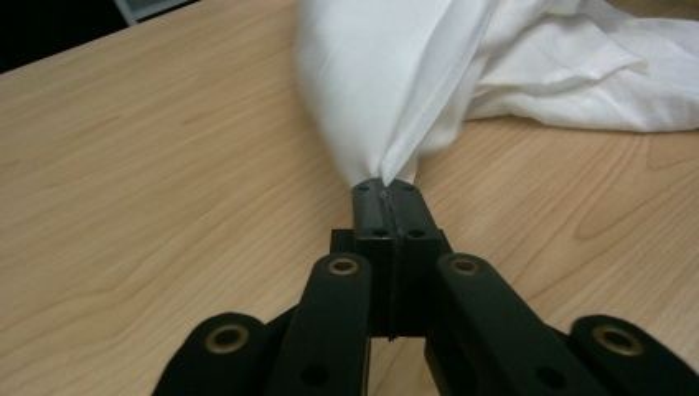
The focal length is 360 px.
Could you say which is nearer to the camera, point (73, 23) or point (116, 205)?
point (116, 205)

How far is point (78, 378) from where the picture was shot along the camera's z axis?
5.47 inches

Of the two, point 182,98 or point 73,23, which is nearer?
point 182,98

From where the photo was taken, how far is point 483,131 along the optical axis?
198mm

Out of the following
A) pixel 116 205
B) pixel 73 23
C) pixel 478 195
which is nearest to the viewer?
pixel 478 195

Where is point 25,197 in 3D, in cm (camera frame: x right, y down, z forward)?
(-20.4, -0.1, 22.3)

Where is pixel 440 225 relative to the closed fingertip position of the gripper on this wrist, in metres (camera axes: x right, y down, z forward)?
(0.032, 0.005, 0.049)

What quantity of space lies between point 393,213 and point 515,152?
0.390 ft

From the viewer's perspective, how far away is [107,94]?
11.89 inches

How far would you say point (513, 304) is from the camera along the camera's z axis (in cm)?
6.3

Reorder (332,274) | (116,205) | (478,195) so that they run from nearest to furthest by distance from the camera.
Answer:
(332,274), (478,195), (116,205)

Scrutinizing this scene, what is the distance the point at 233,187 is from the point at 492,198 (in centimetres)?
13.6

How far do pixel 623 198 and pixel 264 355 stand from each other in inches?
6.68

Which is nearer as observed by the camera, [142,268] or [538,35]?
[142,268]

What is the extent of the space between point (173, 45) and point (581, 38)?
1.138 ft

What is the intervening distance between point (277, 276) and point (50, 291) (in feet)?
0.37

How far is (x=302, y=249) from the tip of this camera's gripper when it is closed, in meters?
0.06

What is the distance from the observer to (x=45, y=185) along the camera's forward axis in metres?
0.23

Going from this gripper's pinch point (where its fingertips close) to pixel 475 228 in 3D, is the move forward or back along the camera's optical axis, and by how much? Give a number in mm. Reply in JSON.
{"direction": "forward", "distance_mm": 46}

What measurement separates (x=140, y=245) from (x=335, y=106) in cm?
12.1

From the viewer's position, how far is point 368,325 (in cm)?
6.1

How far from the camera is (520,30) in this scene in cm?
19.8

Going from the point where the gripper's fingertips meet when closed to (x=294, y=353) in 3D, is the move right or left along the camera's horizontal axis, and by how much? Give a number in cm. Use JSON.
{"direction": "left", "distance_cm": 1.8}

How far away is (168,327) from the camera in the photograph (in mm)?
148

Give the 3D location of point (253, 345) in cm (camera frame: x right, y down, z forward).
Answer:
(-1.5, 2.3, 5.6)

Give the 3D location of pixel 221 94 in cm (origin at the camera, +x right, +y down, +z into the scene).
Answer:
(-9.7, -7.9, 27.1)

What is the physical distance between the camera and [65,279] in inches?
6.82
